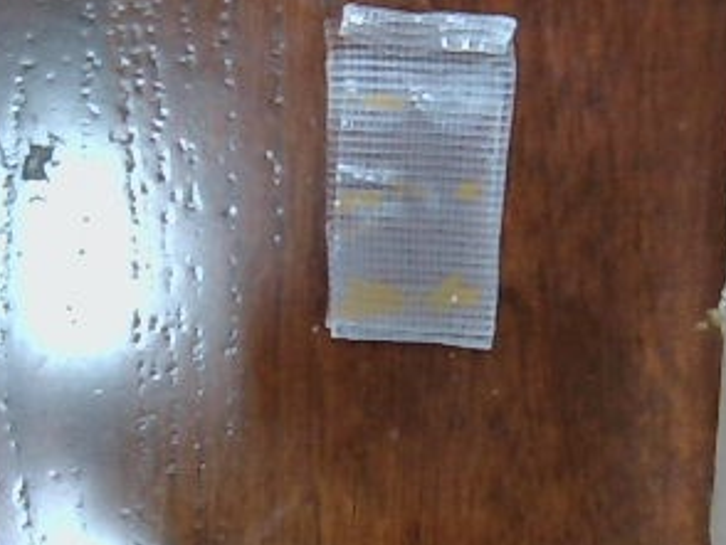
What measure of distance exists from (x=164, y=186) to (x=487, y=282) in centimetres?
6.2

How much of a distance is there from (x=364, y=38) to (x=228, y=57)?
0.97 inches

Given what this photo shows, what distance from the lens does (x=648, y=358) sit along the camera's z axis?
0.712 ft

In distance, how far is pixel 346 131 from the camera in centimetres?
21.0

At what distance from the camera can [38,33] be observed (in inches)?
8.21

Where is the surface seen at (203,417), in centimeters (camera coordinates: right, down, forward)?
(-3.1, 2.8, 22.2)

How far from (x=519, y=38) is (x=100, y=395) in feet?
0.34

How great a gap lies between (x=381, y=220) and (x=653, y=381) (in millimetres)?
60

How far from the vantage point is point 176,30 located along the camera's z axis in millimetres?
208

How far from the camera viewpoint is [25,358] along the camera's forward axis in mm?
221

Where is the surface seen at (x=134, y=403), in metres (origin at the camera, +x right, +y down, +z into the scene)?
(-0.044, 0.025, 0.222)

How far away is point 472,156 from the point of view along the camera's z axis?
210 millimetres

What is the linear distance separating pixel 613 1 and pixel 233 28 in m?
0.07

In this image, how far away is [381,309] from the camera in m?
0.22

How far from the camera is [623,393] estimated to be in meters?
0.22

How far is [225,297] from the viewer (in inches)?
8.55

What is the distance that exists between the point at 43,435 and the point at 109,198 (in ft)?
0.16

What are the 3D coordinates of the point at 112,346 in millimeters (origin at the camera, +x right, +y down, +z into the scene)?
(-48, 14, 220)
